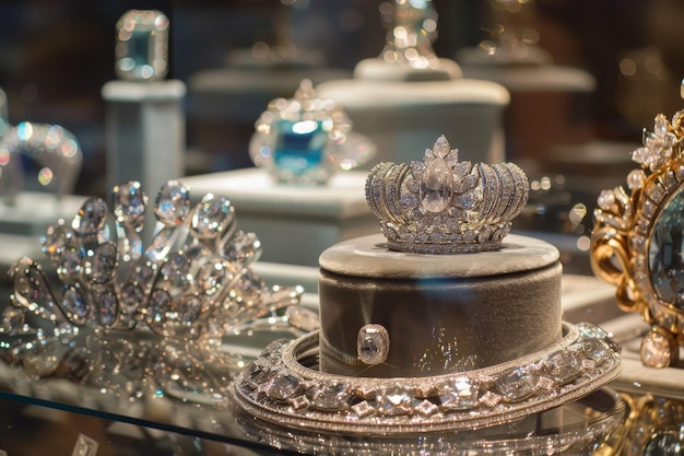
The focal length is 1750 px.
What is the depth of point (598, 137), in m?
1.320
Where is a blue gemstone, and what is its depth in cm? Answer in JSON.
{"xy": [299, 145], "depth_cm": 114.7}
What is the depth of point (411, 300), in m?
0.779
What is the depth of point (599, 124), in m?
1.332
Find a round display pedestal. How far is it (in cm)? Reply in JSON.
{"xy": [437, 306], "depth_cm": 77.9}
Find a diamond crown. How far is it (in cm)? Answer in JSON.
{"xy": [446, 202], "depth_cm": 80.6}
